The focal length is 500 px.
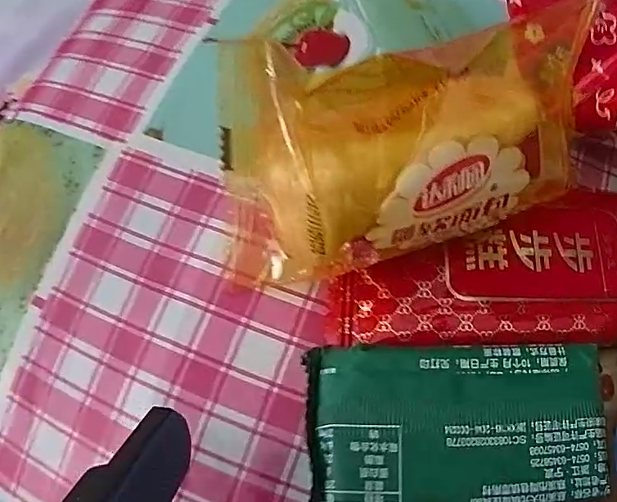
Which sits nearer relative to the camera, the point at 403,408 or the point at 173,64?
the point at 403,408

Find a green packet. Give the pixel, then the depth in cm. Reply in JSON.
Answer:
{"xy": [455, 440], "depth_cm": 10.4}

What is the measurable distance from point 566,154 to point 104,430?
15.3 cm

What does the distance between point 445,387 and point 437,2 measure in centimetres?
15.8

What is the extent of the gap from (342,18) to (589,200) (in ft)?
0.39

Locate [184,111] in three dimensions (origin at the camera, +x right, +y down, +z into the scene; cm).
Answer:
(-4.7, -5.0, 17.6)

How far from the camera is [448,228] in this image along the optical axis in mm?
121

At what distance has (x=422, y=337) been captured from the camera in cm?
13.3

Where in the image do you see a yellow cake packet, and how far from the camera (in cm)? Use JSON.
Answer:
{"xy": [402, 157], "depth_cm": 10.5}

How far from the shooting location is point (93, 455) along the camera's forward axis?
0.429 ft

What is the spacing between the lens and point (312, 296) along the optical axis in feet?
0.49

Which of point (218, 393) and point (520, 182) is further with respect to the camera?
point (218, 393)

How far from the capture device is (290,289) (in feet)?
0.49

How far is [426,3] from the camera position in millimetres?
188

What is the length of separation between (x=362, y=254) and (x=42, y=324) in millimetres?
108

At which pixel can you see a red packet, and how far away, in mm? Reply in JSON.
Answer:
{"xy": [508, 280], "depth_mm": 137}

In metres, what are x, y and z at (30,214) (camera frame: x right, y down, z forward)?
(-0.103, -0.014, 0.165)

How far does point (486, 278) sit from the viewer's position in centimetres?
13.8

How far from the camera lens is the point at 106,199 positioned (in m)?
0.17

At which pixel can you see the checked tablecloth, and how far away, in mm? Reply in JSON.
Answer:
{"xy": [140, 280], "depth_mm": 153}

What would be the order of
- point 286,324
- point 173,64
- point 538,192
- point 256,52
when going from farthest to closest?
point 173,64 → point 286,324 → point 538,192 → point 256,52
